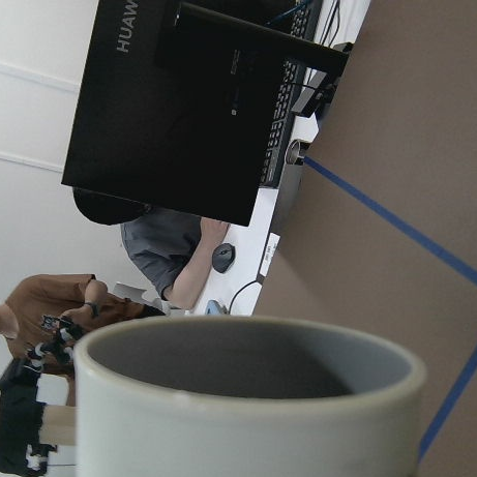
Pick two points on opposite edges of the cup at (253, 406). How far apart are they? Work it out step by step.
Real span ≈ 7.3 cm
Opposite edges: (79, 406), (418, 406)
Apparent span = 418 − 79 = 339 px
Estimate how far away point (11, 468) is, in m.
1.674
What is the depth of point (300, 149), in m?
0.881
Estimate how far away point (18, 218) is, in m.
2.553
